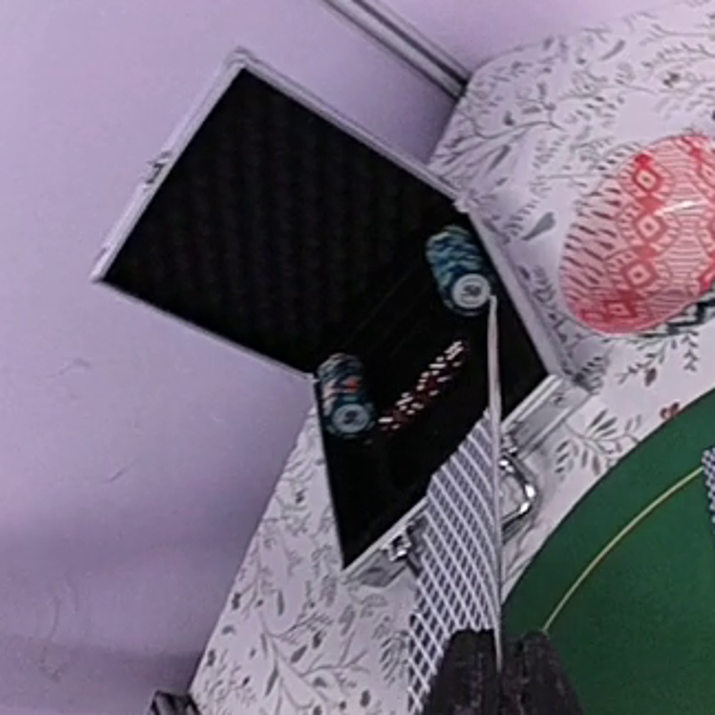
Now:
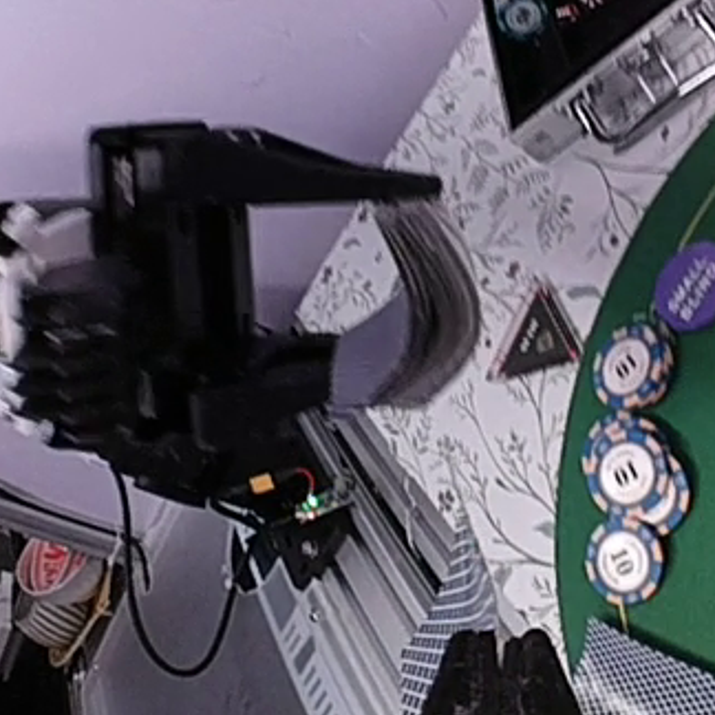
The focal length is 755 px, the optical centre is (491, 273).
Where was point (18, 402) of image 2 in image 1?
moved
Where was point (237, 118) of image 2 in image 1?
[102, 516]
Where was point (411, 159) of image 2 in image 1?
[271, 549]
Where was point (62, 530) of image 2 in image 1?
out of view
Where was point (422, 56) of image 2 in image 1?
[275, 423]
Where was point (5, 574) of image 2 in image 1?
out of view
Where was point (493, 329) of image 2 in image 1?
out of view
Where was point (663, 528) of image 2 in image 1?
out of view
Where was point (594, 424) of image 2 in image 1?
out of view
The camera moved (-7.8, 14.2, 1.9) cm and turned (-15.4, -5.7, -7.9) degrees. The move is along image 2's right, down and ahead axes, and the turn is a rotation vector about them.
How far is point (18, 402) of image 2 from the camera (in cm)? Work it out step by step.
In image 1: it moved, so can't triangulate
Depth ≈ 12.8 cm
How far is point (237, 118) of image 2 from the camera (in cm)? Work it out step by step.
In image 1: (102, 516)
Lens distortion: too large to triangulate
Depth ≈ 66.5 cm
